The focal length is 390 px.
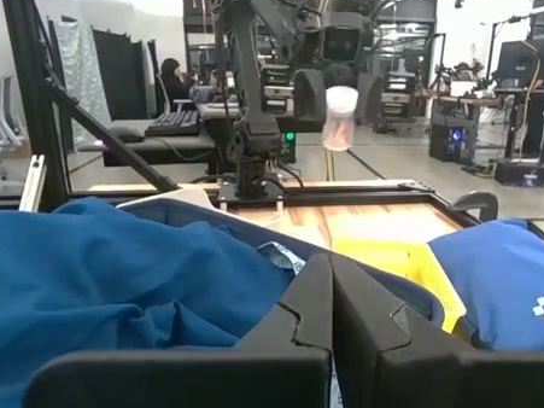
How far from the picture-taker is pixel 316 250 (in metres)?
0.272

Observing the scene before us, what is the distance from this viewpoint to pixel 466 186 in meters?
3.663

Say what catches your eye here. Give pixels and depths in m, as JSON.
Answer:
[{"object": "blue pouch", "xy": [540, 299], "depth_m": 0.325}]

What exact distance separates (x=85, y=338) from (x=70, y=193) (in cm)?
65.2

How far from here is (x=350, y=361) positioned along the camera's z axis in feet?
0.262

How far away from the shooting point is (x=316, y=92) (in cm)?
44.3

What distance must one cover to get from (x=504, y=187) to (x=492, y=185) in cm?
13.2

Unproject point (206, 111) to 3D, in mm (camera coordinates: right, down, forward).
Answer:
(-178, -255, 1089)

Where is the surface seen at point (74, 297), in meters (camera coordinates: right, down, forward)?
(-0.096, 0.045, 0.195)

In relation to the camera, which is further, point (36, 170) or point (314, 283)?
point (36, 170)

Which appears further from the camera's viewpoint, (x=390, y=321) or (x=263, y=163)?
(x=263, y=163)

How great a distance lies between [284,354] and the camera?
1.40 inches

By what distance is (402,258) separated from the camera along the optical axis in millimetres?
444

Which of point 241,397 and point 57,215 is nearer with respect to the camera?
point 241,397

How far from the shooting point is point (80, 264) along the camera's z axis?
0.208m

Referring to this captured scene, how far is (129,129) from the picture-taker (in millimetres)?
1066

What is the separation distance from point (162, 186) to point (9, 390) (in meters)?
0.594

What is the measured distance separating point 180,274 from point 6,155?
159.86 inches
